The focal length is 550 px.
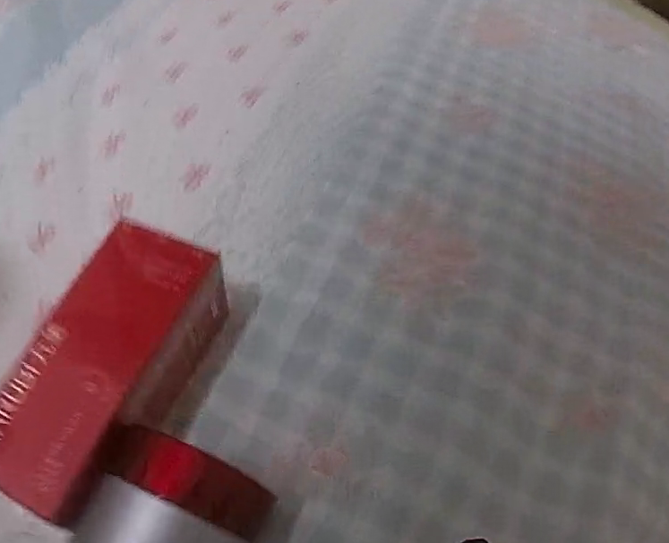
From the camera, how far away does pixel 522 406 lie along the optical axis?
0.697ft

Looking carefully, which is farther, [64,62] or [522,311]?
[64,62]

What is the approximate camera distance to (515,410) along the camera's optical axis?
211 mm

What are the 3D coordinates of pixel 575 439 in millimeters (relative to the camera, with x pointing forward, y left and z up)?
(209, -104, -64)

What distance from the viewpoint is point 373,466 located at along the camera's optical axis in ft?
0.630

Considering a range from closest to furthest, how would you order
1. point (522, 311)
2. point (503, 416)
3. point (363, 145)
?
point (503, 416), point (522, 311), point (363, 145)

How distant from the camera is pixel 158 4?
1.111 feet

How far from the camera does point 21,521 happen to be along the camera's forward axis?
161mm

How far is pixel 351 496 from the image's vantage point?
185 millimetres

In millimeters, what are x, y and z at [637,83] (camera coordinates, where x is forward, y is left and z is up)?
(363, -239, 154)

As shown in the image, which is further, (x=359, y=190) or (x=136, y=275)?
(x=359, y=190)

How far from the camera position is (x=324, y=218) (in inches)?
9.78

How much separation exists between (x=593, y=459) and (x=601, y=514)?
2.3 cm

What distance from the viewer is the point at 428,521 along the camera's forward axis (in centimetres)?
18.4

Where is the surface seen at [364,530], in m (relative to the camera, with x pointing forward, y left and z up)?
(0.179, -0.014, -0.089)

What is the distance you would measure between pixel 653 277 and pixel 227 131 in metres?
0.234

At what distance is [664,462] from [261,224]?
0.213 metres

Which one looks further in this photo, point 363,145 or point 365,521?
point 363,145

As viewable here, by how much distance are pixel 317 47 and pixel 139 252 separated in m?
0.199

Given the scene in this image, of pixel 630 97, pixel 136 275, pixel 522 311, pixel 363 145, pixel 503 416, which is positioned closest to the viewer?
pixel 136 275

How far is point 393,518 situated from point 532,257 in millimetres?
139

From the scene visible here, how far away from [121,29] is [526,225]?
0.270m

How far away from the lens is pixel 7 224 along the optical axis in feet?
0.759
